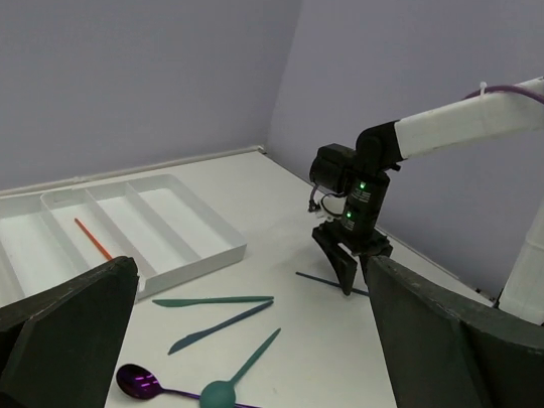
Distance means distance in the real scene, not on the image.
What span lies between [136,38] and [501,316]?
0.81 metres

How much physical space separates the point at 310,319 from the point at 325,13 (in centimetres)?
72.8

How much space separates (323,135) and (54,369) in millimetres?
996

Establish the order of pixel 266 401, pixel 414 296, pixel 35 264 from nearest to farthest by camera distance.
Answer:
pixel 414 296 < pixel 266 401 < pixel 35 264

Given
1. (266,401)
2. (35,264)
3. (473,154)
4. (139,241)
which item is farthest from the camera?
(473,154)

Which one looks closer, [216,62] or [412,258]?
[412,258]

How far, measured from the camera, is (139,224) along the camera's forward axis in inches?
27.89

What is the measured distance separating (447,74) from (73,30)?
0.70m

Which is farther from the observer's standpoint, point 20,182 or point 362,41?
point 362,41

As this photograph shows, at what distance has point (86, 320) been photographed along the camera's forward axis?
10.4cm

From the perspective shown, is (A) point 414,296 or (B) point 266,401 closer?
(A) point 414,296

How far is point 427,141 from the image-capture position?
521 mm

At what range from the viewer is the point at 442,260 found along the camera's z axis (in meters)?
0.89

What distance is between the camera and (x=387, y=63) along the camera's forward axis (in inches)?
34.78

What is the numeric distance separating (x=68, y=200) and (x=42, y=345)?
69.0 centimetres

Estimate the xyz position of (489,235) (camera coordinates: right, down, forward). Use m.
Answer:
(0.447, 0.065, 0.811)

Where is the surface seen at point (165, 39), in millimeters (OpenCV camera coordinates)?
(-213, -329, 797)

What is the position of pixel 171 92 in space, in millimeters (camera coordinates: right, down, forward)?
(-220, -244, 868)

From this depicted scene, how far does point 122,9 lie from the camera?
0.71 meters

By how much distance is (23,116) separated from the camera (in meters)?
0.68

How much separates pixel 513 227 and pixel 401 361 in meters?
0.80

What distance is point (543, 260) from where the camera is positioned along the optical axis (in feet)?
1.55

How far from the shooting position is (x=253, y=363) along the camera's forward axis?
519mm
